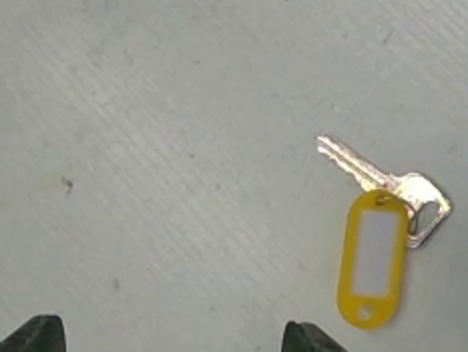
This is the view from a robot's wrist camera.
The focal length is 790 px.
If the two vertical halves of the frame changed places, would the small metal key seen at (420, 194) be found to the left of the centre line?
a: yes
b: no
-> a
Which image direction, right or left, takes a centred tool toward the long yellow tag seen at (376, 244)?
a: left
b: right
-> b
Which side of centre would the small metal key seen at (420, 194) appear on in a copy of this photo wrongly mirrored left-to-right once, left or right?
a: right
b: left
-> b
